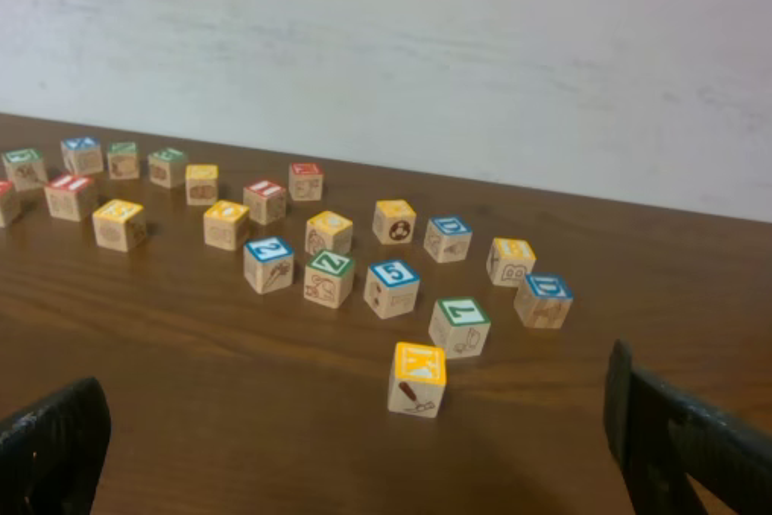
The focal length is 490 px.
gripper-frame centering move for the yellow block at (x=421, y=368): Right by 4 cm and down by 12 cm
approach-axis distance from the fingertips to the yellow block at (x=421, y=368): 16 cm
